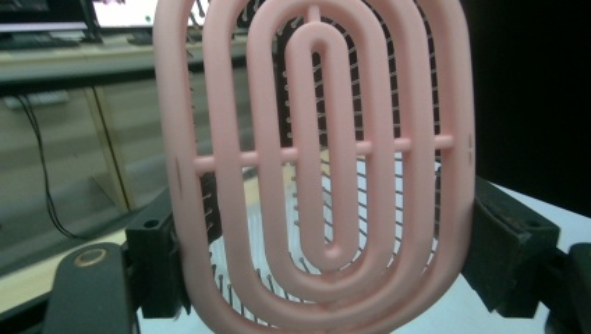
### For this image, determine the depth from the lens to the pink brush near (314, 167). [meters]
0.063 meters.

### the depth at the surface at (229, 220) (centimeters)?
6.1 centimeters.

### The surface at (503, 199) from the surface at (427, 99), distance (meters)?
0.030 meters.

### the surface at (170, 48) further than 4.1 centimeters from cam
Yep.

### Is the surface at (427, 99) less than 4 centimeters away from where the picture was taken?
Nope.

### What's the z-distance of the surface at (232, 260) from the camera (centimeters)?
6.2 centimeters.

